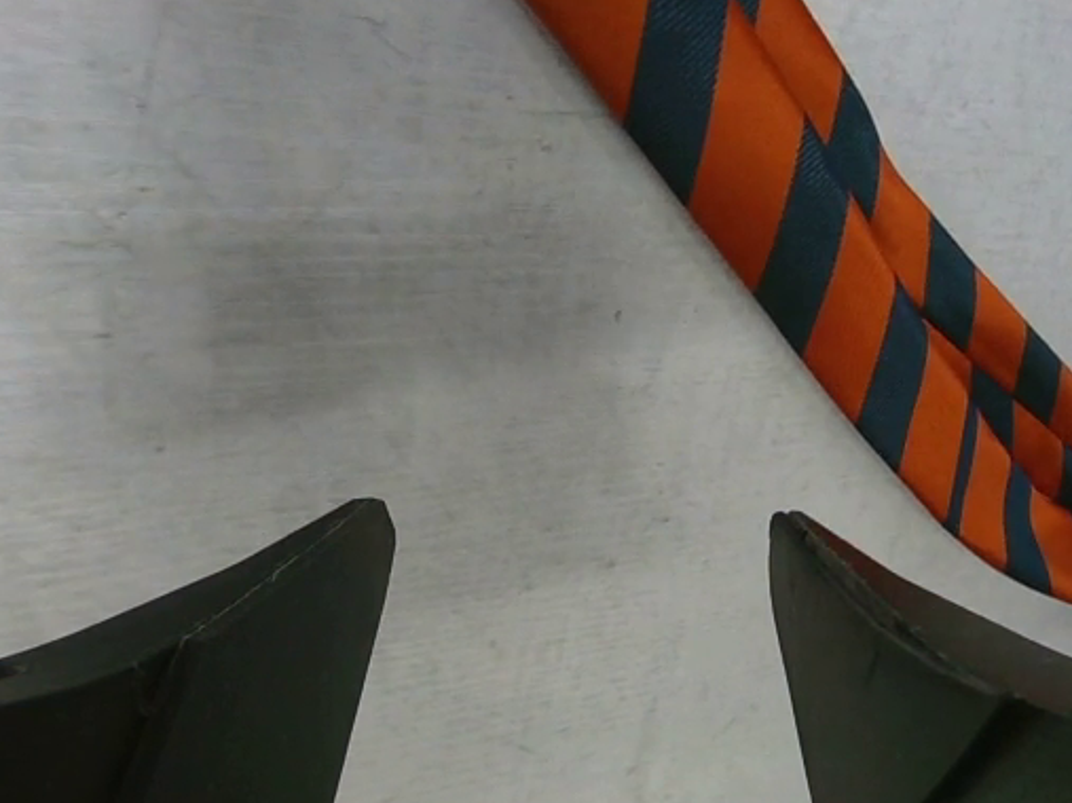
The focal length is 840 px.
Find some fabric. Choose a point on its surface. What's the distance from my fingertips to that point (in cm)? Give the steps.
Where the fingertips would meet: pixel (576, 525), depth ≈ 14.9 cm
Fabric: pixel (677, 9), depth ≈ 16.8 cm
Forward = object depth − fingertip depth = 16.8 − 14.9 = 1.9 cm
Right of the fingertips ≈ 2.0 cm
Down from the fingertips ≈ -10.3 cm
Distance = √(forward² + right² + down²) = √(1.9² + 2.0² + (-10.3)²) = 10.7 cm
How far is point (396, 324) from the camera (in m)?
0.18
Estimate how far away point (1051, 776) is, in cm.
5.5
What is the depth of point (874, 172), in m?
0.20
